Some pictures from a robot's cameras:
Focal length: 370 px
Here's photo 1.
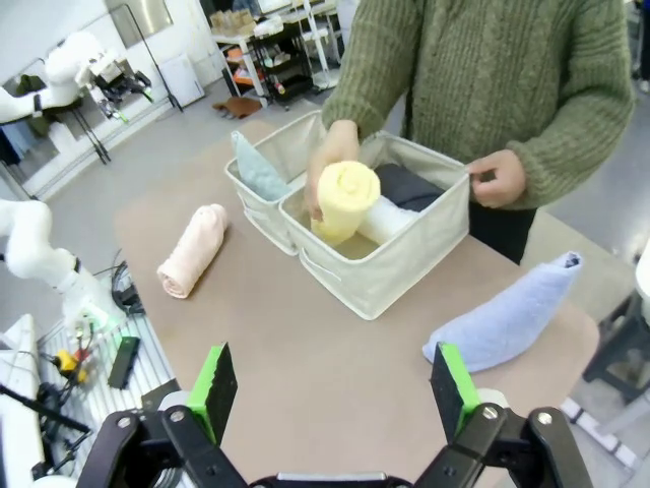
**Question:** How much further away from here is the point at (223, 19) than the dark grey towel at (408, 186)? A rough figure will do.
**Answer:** 222 cm.

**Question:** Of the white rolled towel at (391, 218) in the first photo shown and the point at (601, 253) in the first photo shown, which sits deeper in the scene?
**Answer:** The point at (601, 253) in the first photo shown.

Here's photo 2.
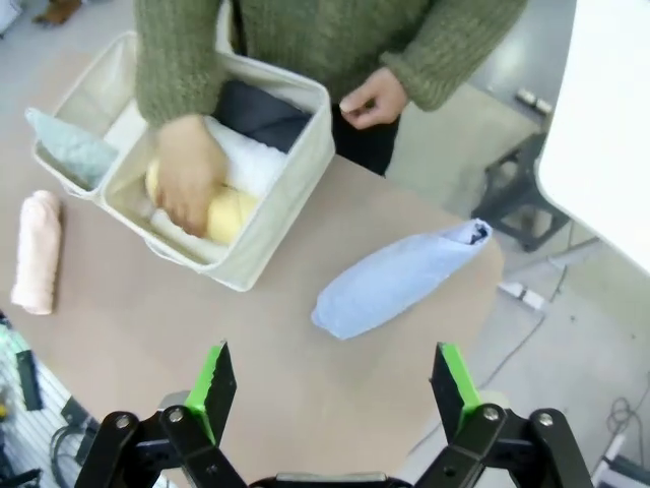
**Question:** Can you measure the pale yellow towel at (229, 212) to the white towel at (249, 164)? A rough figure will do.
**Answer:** 8 cm.

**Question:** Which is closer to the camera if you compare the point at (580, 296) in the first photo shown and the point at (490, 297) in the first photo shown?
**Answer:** The point at (490, 297) in the first photo shown.

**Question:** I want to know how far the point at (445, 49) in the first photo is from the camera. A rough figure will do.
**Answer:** 55 cm.

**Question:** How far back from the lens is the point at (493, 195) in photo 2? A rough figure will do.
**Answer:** 139 cm.

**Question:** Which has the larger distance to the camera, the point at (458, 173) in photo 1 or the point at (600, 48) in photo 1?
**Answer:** The point at (458, 173) in photo 1.

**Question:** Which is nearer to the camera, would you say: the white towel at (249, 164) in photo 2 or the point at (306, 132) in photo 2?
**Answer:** The point at (306, 132) in photo 2.

